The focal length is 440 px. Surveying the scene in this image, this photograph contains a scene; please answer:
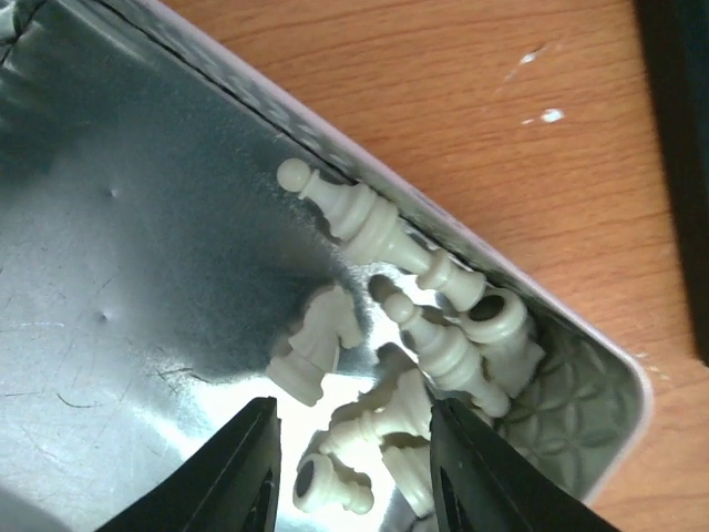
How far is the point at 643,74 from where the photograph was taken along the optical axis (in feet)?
0.427

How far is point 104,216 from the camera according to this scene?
0.121 metres

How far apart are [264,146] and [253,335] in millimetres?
55

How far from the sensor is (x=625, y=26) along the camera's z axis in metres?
0.128

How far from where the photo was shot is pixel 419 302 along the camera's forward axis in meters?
0.128

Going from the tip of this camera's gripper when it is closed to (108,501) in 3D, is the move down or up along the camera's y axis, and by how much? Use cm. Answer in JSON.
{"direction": "down", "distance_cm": 3.7}

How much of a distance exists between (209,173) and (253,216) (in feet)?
0.055

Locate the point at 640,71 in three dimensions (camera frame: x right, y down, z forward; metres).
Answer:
(0.088, -0.059, 0.130)

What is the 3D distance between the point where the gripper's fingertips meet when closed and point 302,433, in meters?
0.045

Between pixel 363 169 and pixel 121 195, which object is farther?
pixel 121 195

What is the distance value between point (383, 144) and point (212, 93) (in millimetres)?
50

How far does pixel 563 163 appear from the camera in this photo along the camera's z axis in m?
0.132

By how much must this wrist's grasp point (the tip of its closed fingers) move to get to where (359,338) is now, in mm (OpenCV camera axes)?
(1, -14, 32)

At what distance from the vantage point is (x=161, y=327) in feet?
0.413

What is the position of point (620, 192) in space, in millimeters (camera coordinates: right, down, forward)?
(85, -23, 134)

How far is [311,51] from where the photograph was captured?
0.402 ft

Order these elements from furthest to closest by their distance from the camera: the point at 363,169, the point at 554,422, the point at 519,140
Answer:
1. the point at 519,140
2. the point at 554,422
3. the point at 363,169

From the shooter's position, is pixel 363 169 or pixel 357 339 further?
pixel 357 339

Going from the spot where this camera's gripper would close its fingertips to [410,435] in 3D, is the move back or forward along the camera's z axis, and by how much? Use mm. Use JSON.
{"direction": "forward", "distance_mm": 28}

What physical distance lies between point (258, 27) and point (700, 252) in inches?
5.78

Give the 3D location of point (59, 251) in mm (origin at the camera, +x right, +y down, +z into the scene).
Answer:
(-82, -5, 121)

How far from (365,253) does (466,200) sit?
4.1 cm

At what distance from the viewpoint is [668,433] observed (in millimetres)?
146

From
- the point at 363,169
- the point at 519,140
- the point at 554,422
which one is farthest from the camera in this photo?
the point at 519,140

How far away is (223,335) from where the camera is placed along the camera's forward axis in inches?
5.02

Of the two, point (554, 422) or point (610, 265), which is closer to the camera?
point (554, 422)

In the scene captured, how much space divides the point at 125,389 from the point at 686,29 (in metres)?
0.187
